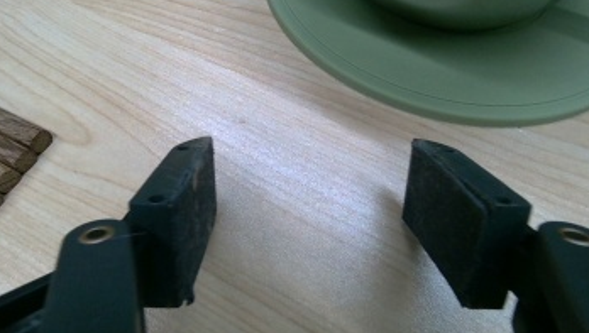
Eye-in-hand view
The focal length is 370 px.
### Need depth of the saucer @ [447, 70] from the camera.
13 centimetres

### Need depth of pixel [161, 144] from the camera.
12 centimetres

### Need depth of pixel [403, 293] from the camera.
10 centimetres

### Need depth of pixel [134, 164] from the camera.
11 centimetres

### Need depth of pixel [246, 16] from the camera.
15 centimetres

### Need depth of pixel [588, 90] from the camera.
13 centimetres

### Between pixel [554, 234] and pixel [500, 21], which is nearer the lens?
pixel [554, 234]

